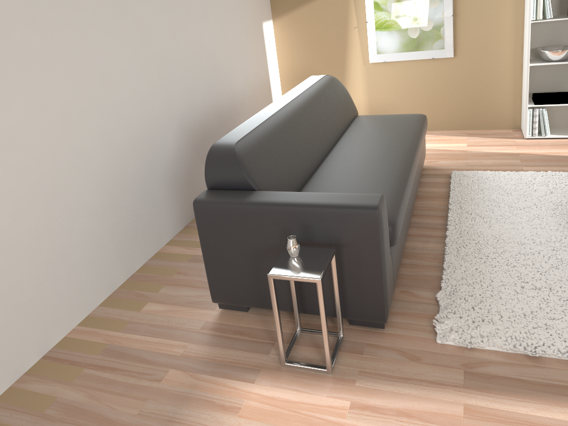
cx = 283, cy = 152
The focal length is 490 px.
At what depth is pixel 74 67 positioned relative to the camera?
2.60 m

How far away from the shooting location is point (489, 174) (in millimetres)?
3734

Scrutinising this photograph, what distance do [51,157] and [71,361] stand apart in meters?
1.00

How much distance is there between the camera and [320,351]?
86.6 inches

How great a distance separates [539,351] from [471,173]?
1.95m

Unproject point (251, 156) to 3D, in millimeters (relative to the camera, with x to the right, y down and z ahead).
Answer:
(-166, 21, 2498)

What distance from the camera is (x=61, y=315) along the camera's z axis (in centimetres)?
252

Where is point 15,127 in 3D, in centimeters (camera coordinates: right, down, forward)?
(-125, -11, 226)

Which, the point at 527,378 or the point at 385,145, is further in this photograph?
the point at 385,145

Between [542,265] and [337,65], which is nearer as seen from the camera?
[542,265]

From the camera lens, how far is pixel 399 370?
204cm

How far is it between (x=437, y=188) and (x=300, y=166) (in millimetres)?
1382

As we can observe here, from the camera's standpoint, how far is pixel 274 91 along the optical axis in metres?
5.27

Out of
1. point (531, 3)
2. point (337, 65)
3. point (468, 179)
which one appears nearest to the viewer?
point (468, 179)

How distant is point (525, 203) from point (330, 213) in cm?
177

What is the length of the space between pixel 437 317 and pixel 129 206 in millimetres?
1881

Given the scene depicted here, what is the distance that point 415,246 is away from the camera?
2.95 m

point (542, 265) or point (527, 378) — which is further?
point (542, 265)

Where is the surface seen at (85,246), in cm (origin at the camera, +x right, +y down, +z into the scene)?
(-109, 51, 267)

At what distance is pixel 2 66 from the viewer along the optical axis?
220 cm

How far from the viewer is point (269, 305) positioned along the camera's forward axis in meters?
2.41

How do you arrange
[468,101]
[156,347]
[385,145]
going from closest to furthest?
1. [156,347]
2. [385,145]
3. [468,101]

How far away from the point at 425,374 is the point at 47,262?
1850 millimetres
